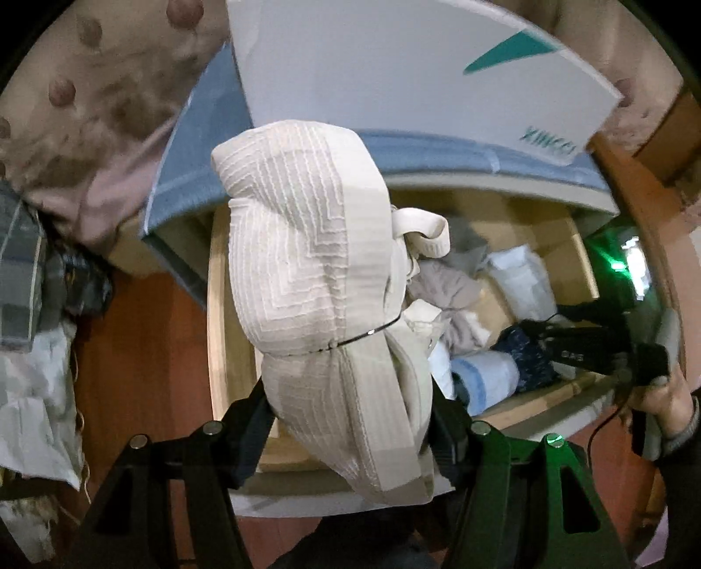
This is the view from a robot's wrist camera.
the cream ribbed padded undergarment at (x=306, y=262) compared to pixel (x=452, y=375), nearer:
The cream ribbed padded undergarment at (x=306, y=262)
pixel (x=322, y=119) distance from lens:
13.2 centimeters
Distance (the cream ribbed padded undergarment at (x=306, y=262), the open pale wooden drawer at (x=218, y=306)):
14.3 centimeters
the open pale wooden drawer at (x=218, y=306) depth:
19.1 centimeters
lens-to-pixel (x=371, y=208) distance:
7.4 centimeters
